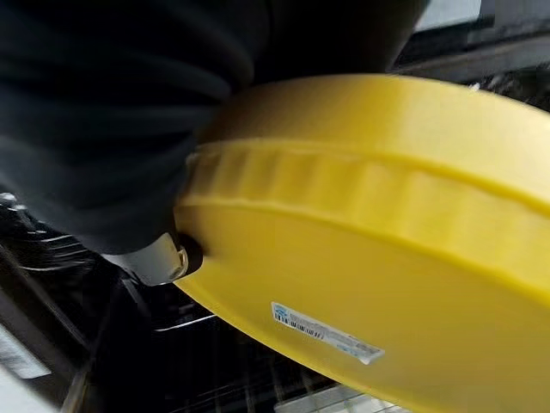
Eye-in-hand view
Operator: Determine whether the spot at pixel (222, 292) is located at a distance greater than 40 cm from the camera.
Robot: No.
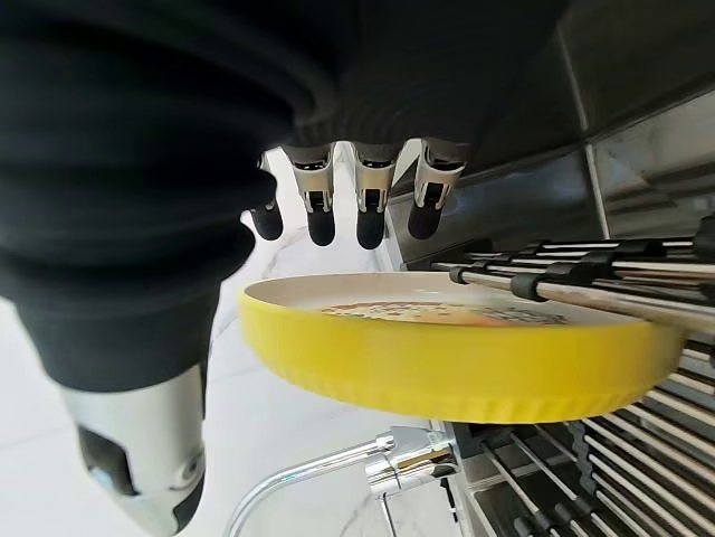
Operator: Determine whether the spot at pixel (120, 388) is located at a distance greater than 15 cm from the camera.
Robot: No.
